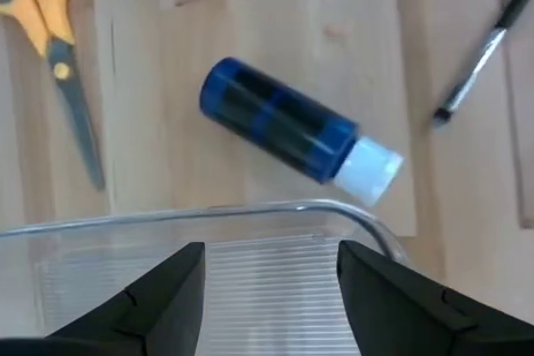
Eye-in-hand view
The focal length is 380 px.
Counting objects from the left edge of the photo, would the thin dark-handled paintbrush be counted before the blue paint tube?
no
If I stand where the camera is, which way do I move my hand to go from the blue paint tube to the thin dark-handled paintbrush, left or right?
right
